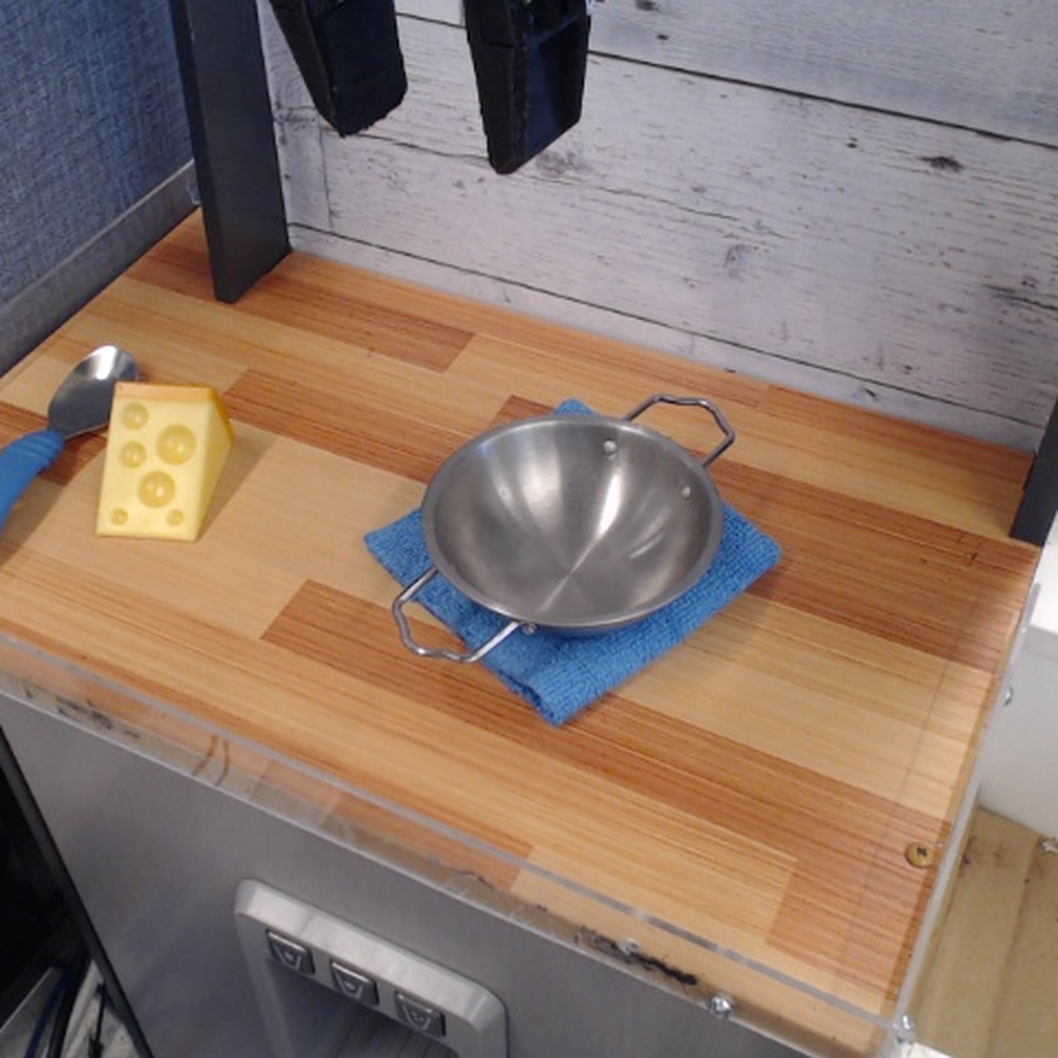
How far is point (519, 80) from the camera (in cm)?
29.7
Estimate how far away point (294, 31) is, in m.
0.332
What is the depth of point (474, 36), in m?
0.295
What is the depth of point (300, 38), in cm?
33.3
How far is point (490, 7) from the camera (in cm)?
28.6
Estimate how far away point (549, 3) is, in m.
0.288
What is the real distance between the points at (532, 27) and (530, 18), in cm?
0.2
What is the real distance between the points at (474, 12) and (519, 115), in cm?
2.5
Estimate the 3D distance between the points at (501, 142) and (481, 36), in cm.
2.6
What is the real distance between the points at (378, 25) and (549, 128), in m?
0.060
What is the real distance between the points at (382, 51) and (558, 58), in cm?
5.8
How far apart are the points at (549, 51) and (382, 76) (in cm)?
5.9
